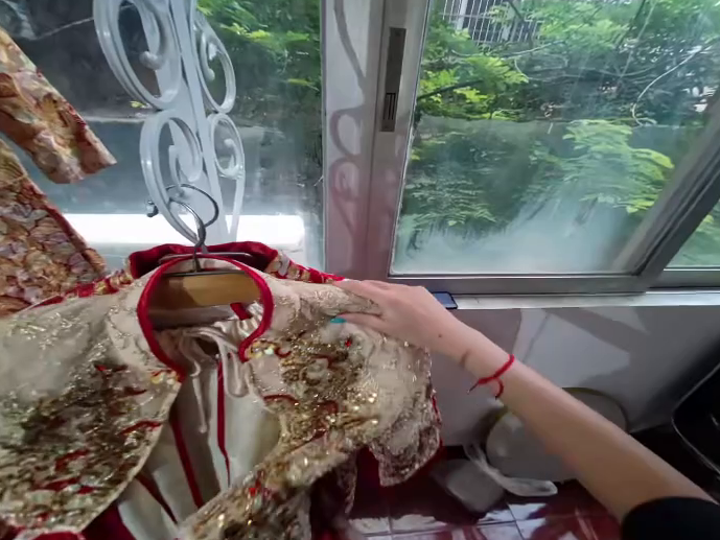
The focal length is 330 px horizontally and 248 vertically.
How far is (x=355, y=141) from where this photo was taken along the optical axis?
22.98 inches

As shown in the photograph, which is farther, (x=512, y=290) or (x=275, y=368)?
(x=512, y=290)

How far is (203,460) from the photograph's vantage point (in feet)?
1.474

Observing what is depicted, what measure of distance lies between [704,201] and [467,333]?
877mm

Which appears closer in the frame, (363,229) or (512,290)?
(363,229)

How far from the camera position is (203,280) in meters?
0.297

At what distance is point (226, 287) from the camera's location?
0.309 meters

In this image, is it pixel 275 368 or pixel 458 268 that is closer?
pixel 275 368

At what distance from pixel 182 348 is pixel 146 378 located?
0.156 feet

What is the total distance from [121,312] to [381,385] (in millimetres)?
264

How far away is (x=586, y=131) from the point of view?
1841 mm

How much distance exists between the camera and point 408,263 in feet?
2.636

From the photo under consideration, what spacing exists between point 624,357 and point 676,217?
639mm

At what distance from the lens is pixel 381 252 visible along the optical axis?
75.8cm

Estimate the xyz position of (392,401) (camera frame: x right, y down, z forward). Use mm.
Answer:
(34, 181, 357)

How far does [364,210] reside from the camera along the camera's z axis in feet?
2.216

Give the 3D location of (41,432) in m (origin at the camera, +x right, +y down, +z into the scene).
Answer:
(-0.262, 0.177, 0.287)

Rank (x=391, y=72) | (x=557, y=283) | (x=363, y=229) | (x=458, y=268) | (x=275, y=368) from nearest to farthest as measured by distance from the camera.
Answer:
(x=275, y=368), (x=391, y=72), (x=363, y=229), (x=458, y=268), (x=557, y=283)

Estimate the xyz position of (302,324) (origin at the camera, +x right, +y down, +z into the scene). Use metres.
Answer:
(-0.055, 0.069, 0.323)

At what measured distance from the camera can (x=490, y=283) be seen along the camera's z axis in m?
0.863

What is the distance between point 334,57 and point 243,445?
0.715m

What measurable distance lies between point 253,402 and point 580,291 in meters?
0.928

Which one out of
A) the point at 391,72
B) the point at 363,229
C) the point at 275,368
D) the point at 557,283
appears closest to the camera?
the point at 275,368
